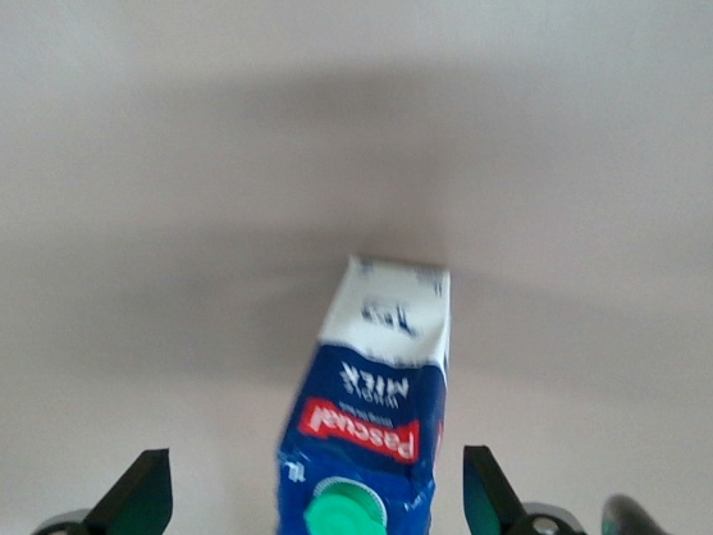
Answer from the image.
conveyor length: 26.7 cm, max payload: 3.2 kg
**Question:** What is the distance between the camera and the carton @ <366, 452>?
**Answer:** 22.5 cm.

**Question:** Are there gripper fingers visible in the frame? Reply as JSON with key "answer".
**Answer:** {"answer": "yes"}

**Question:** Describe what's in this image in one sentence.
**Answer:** A blue and white Pascual milk carton with a green cap sits on a plain pale surface, with the tips of a dark gripper at the bottom edge.

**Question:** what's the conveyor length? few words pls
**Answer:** 26.7 cm

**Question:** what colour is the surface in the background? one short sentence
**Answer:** It's a pale grey or off-white.

